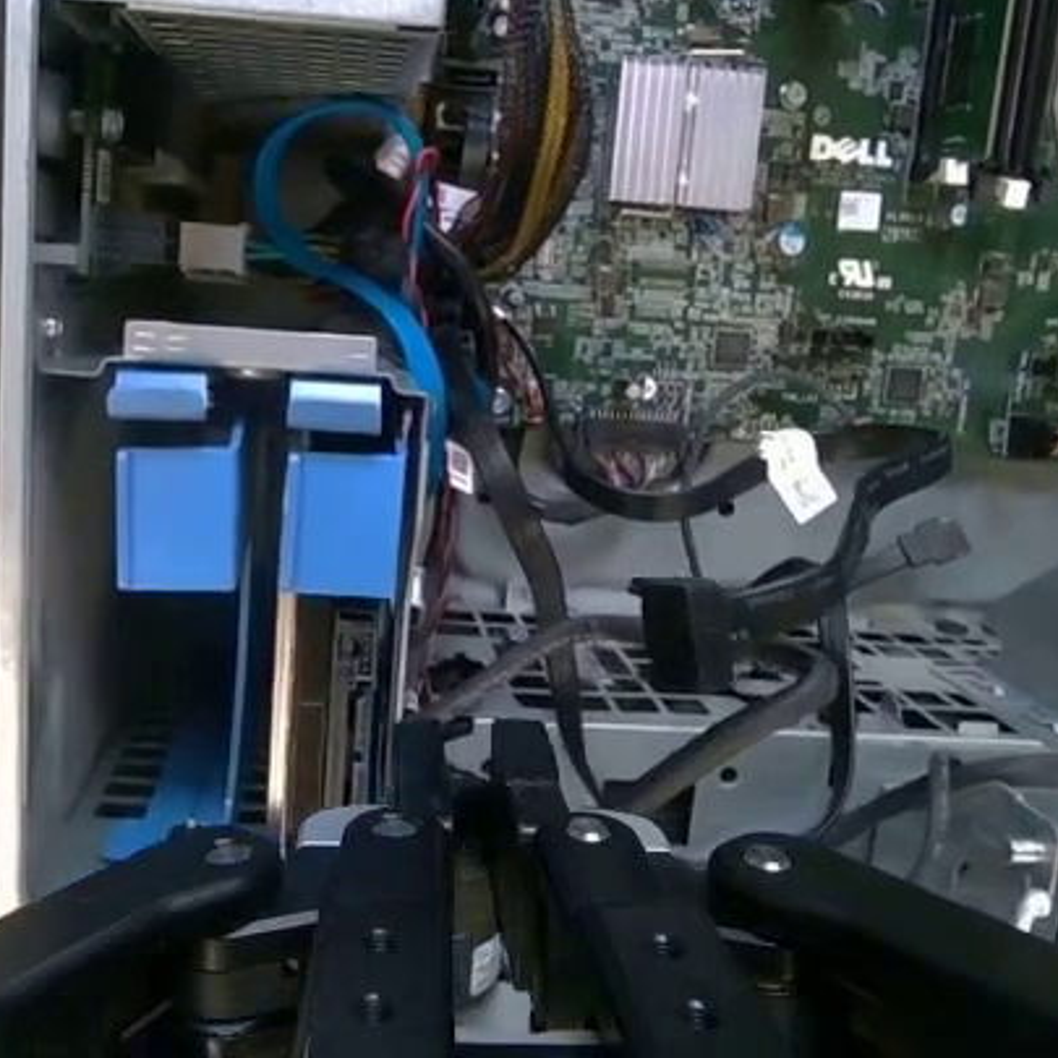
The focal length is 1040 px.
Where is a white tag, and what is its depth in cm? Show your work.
Location: (803, 484)
Edge pixels: (779, 431), (813, 515)
Size in pixels = √((813 − 779)² + (515 − 431)²) = 91 px
Real size ≈ 2.0 cm
Depth = focal length × real size / size in pixels = 1040 × 2.0 / 91 = 22.9 cm
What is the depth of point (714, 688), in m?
0.131
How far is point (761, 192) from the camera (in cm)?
31.3
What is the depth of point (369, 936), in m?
0.091
